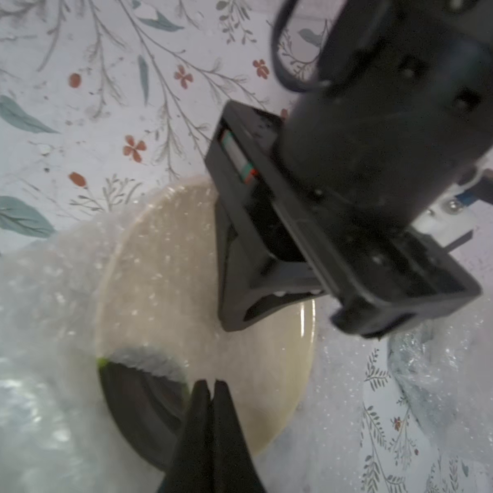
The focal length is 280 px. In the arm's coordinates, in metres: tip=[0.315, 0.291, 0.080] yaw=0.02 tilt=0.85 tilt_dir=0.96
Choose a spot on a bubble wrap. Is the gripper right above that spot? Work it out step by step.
Bubble wrap: at (20, 325)
Going straight down, the gripper lands at: (150, 365)
Offset right in the picture ≈ -0.058 m
Offset up in the picture ≈ 0.019 m
Picture right, in the arm's axes = (cos(yaw), sin(yaw)) = (cos(0.02), sin(0.02)) = (1.000, 0.020)
Picture up, in the arm's axes = (-sin(yaw), cos(yaw)) = (-0.020, 1.000)
Move = offset right × picture right + offset up × picture up = -0.058 × (1.000, 0.020) + 0.019 × (-0.020, 1.000) = (-0.058, 0.018) m
New position = tip + move = (0.315, 0.291) + (-0.058, 0.018) = (0.257, 0.309) m
Distance to move = √((-0.058)² + 0.018²) = 0.061 m
Lined up (within 0.02 m)? 0.061 ≥ 0.02, so no
